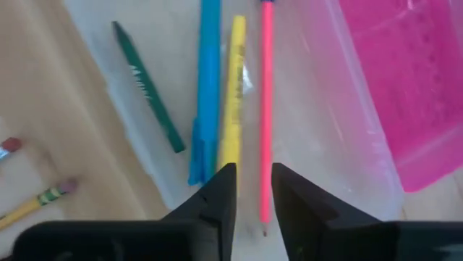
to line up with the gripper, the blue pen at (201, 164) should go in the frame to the right.
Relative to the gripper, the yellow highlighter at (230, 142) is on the left.
